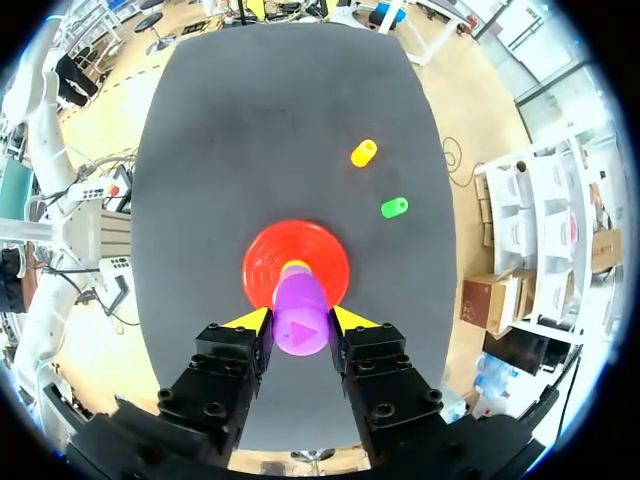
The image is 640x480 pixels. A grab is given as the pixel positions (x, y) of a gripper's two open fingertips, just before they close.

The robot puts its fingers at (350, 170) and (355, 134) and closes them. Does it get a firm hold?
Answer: No

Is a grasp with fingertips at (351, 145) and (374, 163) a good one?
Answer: Yes

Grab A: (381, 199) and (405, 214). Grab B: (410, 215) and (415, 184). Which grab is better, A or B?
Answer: A

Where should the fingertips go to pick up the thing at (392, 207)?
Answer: [[389, 195], [397, 220]]

